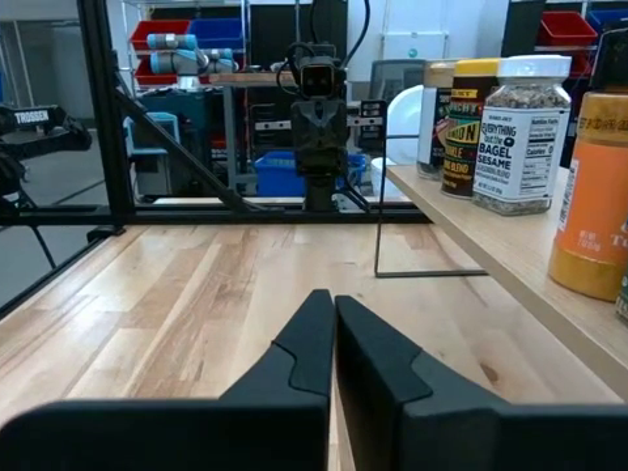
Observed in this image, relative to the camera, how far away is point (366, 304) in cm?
48.9

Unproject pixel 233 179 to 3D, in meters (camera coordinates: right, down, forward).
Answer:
(-0.526, -0.360, 2.743)

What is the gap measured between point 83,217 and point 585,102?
787 millimetres

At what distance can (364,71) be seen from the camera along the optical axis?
4258 millimetres

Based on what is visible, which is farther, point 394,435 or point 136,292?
point 136,292

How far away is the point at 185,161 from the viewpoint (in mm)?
728

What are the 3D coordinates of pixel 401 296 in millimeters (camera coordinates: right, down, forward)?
(102, 72, 507)

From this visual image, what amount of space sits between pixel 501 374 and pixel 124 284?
44.0cm

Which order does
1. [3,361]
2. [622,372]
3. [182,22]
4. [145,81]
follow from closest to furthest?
1. [622,372]
2. [3,361]
3. [145,81]
4. [182,22]

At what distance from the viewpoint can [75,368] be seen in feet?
1.225

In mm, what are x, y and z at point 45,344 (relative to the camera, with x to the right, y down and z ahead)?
(-269, 109, 408)

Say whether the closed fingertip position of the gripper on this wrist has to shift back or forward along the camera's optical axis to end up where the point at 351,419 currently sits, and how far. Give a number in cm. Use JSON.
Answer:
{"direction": "back", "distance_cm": 2.4}

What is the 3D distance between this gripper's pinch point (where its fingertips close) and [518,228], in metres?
0.226

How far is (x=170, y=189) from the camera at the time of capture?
2824 millimetres

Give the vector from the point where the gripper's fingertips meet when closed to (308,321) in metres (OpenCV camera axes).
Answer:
(-0.007, -0.002, -0.023)

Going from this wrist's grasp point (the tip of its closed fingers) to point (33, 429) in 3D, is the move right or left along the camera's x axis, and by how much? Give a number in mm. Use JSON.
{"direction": "left", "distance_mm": 29}

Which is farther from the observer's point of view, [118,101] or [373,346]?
[118,101]

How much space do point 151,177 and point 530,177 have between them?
9.147ft

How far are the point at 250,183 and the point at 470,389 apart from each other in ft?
9.028

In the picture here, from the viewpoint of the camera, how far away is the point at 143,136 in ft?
8.366

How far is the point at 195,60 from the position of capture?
2553 mm

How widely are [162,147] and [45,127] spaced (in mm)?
249

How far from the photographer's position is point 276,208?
775 mm

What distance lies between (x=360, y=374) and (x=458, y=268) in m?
0.538

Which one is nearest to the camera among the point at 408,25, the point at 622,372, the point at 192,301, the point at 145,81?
the point at 622,372

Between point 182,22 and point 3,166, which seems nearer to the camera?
point 3,166

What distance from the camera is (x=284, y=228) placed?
735 mm
